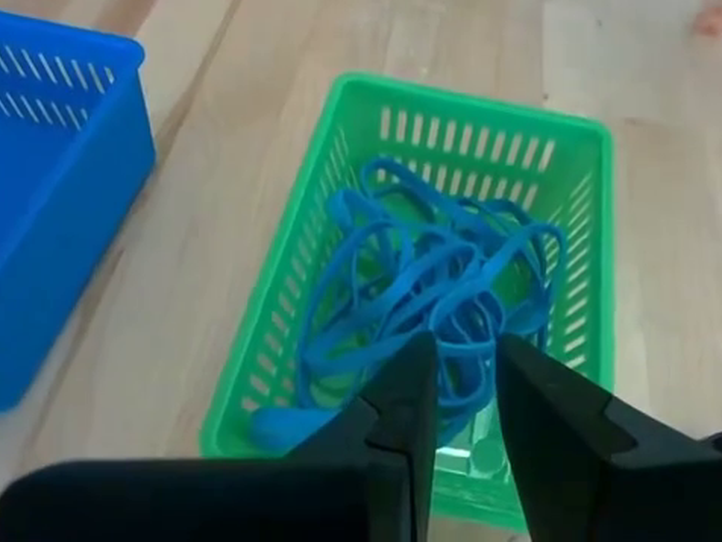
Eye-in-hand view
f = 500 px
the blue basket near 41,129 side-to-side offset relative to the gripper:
left: 192 mm
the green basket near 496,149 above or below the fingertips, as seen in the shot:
above
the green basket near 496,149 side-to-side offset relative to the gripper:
right: 23 mm
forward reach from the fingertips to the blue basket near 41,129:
147 mm
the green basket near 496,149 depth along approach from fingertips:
120 mm
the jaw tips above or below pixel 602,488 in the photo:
above
